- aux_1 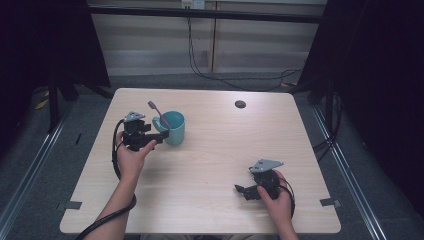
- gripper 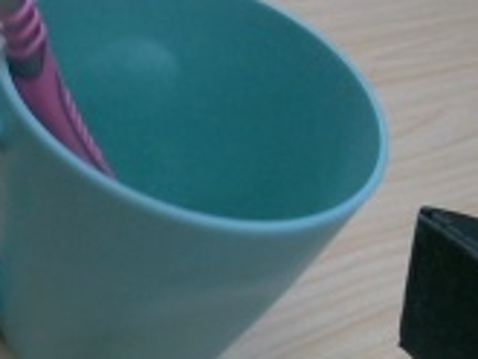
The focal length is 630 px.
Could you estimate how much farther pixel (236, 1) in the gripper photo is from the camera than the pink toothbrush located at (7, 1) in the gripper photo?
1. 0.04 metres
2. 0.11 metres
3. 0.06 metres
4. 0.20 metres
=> 3
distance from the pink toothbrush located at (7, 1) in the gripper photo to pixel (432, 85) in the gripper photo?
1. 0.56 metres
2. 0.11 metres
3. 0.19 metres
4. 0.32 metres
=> 4
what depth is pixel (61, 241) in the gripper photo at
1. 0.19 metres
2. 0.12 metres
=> 2
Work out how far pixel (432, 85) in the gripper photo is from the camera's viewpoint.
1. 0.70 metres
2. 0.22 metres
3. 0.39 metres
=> 3
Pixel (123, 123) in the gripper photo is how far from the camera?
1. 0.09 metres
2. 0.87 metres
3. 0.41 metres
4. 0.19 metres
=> 4
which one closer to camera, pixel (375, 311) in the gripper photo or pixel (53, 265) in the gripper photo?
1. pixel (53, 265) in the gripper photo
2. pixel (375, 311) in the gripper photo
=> 1
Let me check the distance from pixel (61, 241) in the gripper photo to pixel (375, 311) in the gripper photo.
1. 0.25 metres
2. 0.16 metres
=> 2
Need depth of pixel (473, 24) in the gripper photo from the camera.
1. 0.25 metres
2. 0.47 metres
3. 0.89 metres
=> 2
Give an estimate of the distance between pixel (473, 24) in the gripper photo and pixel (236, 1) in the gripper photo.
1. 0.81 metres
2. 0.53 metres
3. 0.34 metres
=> 3
